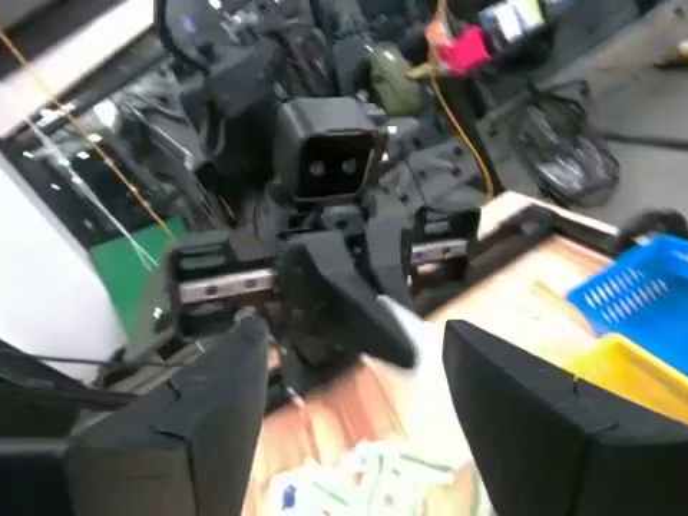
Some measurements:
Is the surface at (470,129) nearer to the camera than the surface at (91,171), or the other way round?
The surface at (470,129)
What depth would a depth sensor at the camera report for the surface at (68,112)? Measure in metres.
3.0 m
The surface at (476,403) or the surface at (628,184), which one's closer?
The surface at (476,403)
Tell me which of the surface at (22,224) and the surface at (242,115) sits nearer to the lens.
The surface at (242,115)
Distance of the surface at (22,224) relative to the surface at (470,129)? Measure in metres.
2.9 m
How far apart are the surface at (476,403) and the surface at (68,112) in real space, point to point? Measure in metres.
3.6 m
